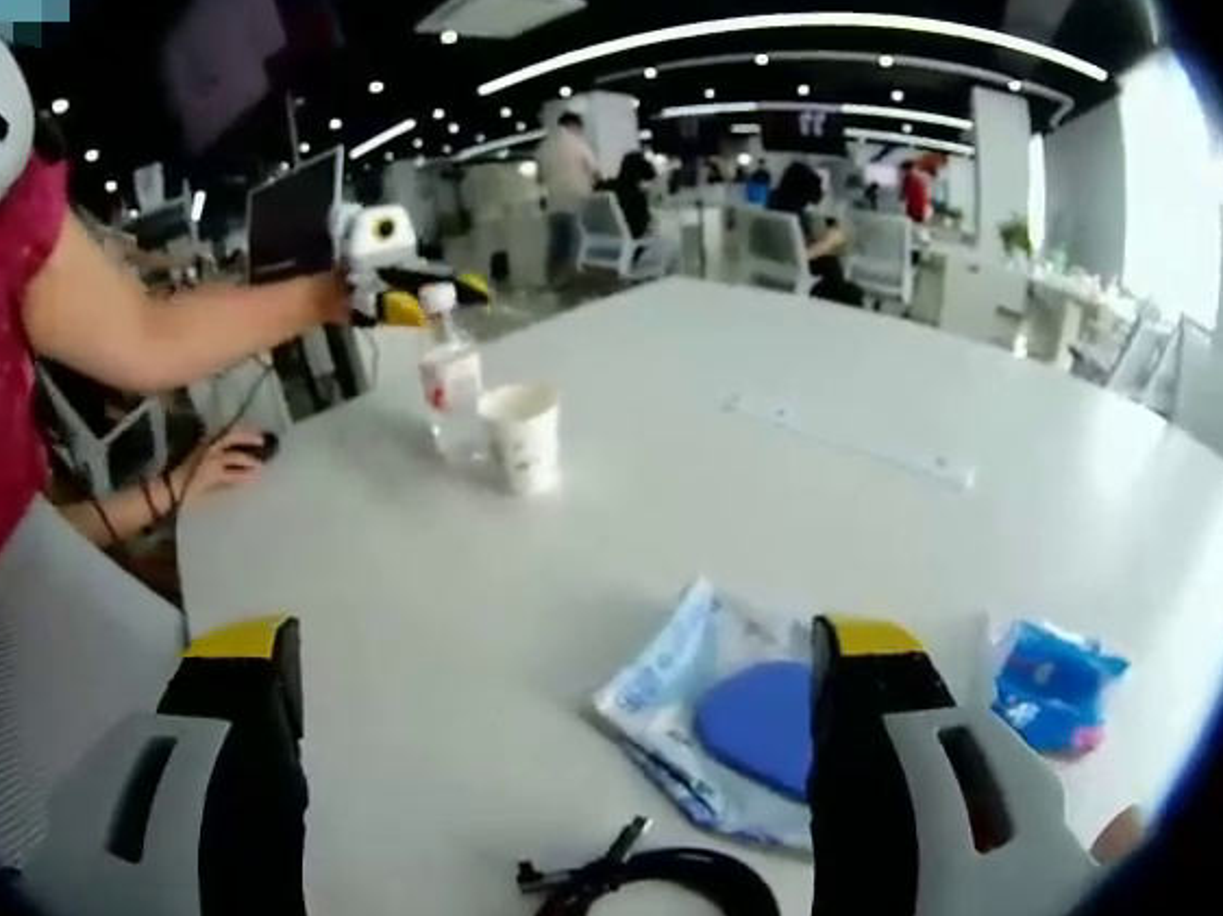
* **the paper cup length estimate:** 3.8 inches
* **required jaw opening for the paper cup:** 2.2 inches
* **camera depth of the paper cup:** 14.6 inches
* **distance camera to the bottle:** 16.2 inches
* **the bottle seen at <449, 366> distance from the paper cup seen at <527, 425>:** 3.9 inches
